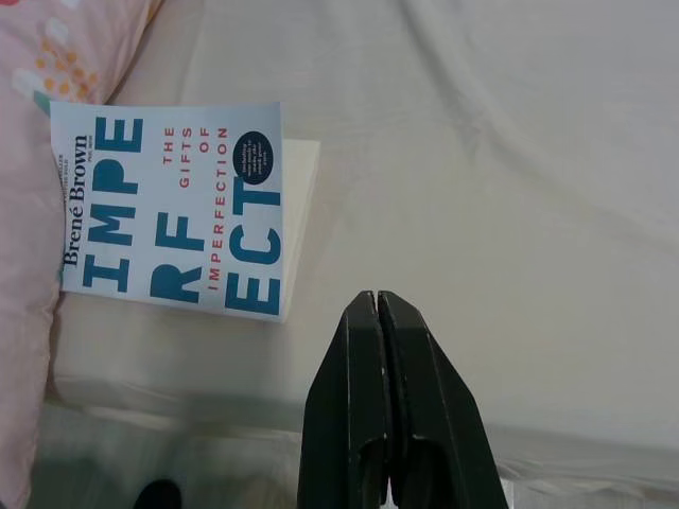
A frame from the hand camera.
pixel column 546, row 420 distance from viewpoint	28.1 cm
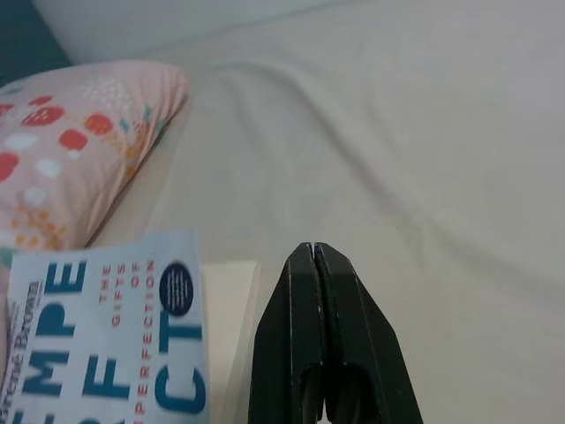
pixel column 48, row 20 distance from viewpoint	81.5 cm
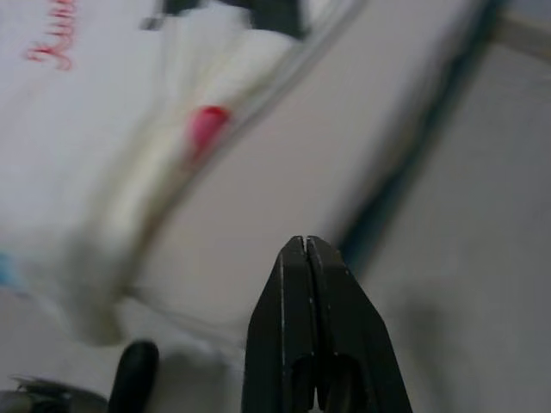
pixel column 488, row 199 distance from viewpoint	84.0 cm
